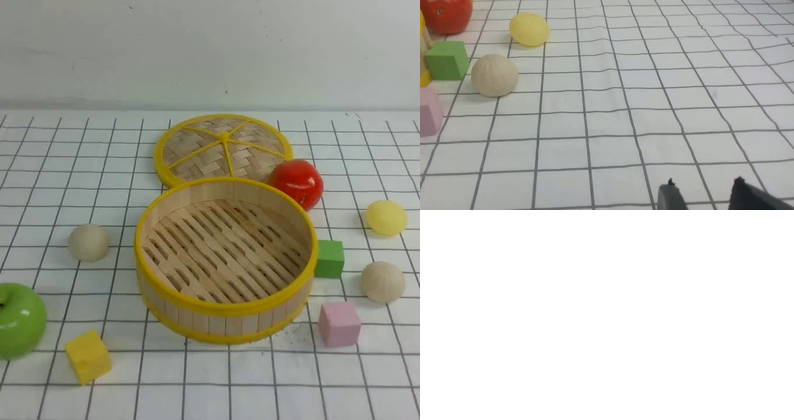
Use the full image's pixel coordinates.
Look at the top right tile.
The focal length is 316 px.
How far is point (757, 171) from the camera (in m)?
0.278
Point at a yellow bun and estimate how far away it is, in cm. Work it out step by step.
Position in the image: (528, 29)
Edge pixels: (509, 29), (550, 29)
Apparent span = 550 - 509 = 41 px
Actual span ~ 5.5 cm
Distance = focal length * actual span / apparent span = 316 * 5.5 / 41 = 42.4 cm
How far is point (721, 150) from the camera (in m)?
0.297
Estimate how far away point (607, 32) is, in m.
0.476
